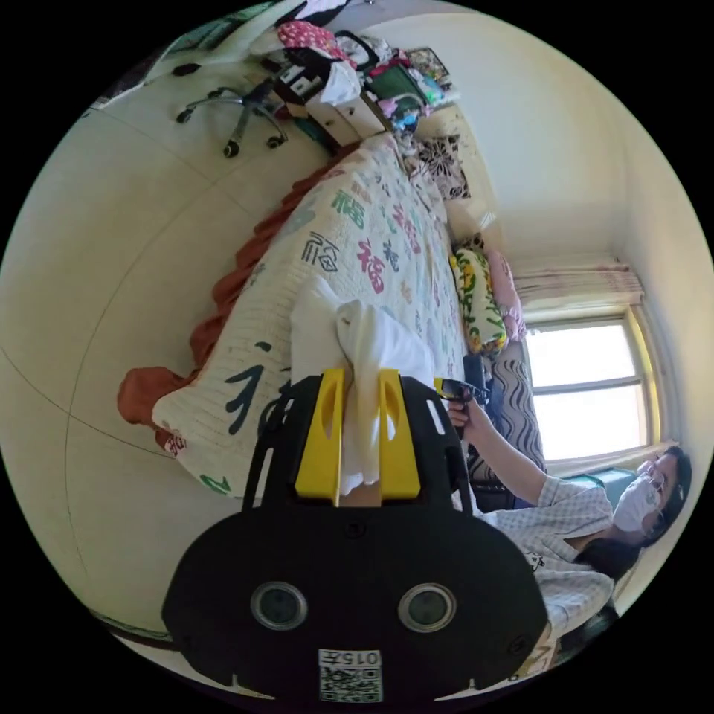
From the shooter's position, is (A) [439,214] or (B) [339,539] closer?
(B) [339,539]

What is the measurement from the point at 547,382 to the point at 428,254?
7.231ft

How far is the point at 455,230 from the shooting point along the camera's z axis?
77.49 inches

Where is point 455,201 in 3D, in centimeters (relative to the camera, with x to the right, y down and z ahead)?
(95.9, -167.6, 163.7)

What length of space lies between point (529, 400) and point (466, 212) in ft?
6.695

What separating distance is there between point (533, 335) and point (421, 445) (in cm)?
297.7

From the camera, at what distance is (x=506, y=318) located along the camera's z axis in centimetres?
169.8

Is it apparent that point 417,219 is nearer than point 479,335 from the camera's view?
Yes

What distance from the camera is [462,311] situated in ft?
5.847

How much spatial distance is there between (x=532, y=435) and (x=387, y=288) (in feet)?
6.021

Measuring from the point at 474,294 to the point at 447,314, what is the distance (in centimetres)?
89.3

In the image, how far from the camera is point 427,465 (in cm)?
6.7

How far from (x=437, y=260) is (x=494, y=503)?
161.8cm

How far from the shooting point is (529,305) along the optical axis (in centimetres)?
195.7

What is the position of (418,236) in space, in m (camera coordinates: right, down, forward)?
(0.257, -0.588, 0.839)

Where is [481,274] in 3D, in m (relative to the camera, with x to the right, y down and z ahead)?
(1.132, -0.852, 1.692)

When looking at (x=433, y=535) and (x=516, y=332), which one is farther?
(x=516, y=332)

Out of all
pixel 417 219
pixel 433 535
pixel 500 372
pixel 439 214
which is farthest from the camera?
pixel 500 372

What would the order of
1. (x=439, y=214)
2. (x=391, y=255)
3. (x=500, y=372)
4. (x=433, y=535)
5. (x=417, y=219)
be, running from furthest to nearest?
(x=500, y=372) → (x=439, y=214) → (x=417, y=219) → (x=391, y=255) → (x=433, y=535)

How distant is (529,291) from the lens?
6.556 ft

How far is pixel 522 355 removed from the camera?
1844 millimetres

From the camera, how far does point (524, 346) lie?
6.404 feet

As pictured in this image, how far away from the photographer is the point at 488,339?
164.0 cm
